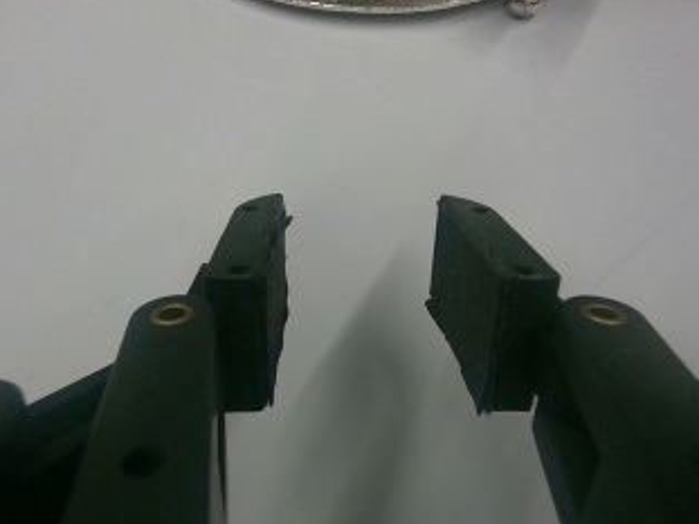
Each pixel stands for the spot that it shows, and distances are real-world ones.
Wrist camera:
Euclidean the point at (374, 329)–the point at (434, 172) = 2.1 inches
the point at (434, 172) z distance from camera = 5.8 inches
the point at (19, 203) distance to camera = 6.0 inches
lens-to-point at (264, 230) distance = 3.6 inches
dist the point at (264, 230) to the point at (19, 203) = 4.4 inches
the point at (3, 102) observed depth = 7.0 inches
